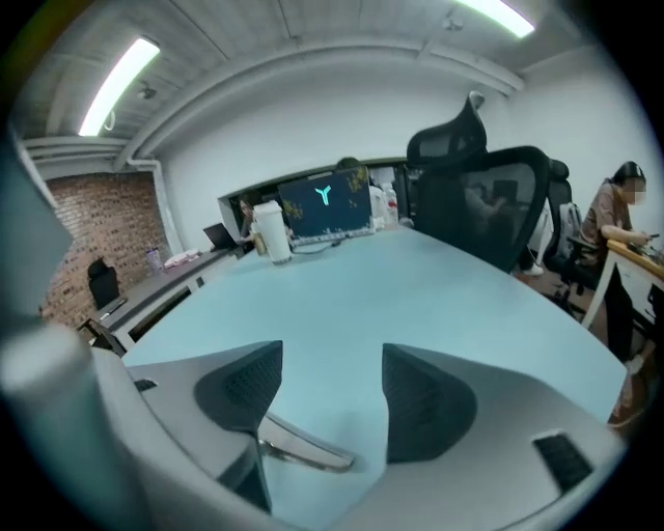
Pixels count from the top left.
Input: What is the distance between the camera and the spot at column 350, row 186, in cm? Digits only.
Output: 55.9
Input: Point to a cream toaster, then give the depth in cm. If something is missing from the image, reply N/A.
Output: N/A
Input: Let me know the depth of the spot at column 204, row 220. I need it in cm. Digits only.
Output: 179.5
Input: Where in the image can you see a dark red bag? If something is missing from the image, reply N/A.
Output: N/A
